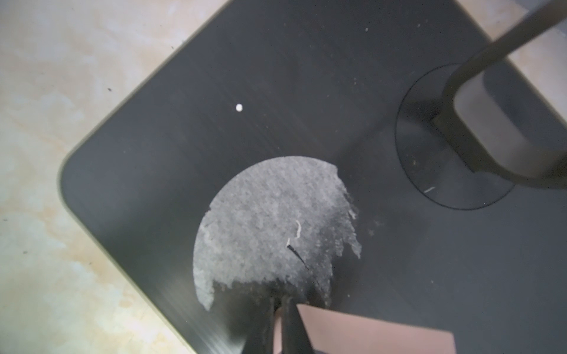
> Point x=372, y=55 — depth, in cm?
10.5 centimeters
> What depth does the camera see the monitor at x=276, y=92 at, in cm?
10.5 centimeters
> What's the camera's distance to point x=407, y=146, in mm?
103 millimeters
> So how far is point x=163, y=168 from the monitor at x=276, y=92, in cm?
7.1 centimeters
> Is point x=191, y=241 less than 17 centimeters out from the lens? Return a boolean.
true
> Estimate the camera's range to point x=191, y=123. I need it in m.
0.105 meters
